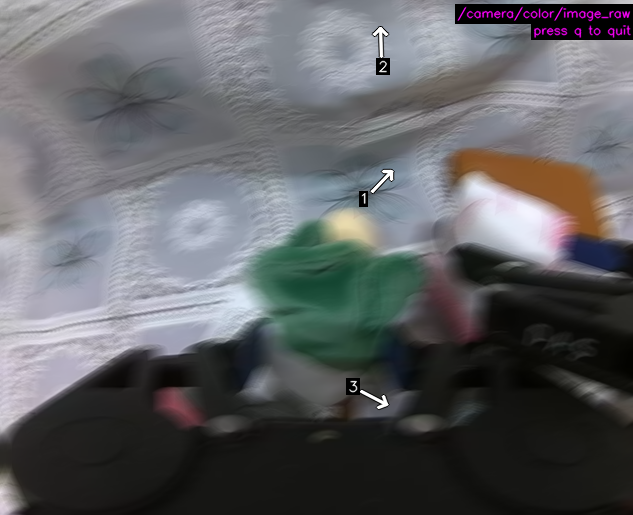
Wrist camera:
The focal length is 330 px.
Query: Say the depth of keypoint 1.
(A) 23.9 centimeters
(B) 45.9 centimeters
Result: A
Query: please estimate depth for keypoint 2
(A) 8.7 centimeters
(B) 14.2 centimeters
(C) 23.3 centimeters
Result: B
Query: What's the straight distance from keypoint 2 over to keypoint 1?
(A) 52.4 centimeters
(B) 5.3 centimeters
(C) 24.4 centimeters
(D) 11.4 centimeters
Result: D
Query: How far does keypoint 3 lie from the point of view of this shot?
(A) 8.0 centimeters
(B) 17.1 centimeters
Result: B
